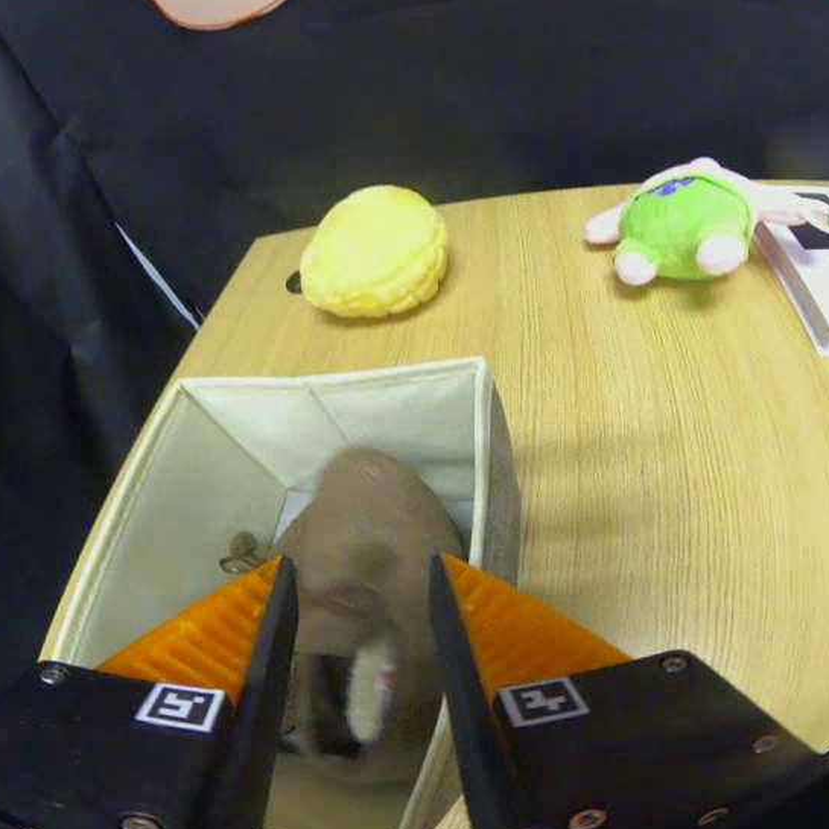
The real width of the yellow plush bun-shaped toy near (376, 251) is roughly 148 millimetres.
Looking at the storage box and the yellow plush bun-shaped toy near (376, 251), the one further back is the yellow plush bun-shaped toy.
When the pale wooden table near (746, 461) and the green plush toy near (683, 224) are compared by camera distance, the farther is the green plush toy.
